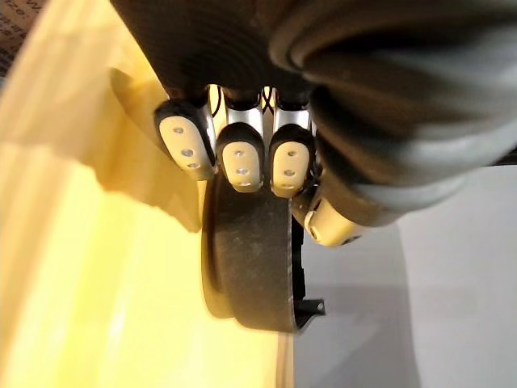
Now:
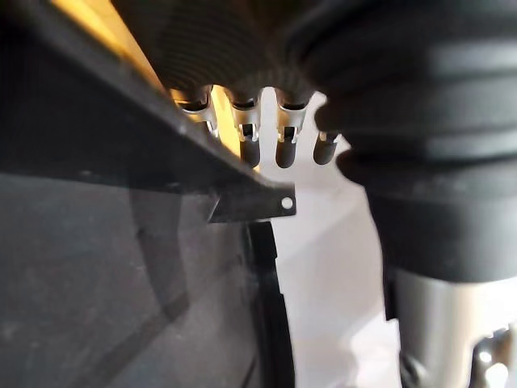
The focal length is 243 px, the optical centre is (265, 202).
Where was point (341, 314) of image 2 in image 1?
out of view
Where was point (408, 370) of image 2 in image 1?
on the gripper
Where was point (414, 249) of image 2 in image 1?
on the gripper
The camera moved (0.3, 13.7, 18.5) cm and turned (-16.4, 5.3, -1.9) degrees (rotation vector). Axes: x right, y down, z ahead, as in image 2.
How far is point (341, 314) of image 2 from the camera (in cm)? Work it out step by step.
Same point in image 1: out of view, so can't triangulate
Estimated depth ~ 55.9 cm
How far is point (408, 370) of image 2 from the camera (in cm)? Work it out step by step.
Same point in image 1: it moves with the camera, so can't triangulate
Estimated depth ~ 7.5 cm
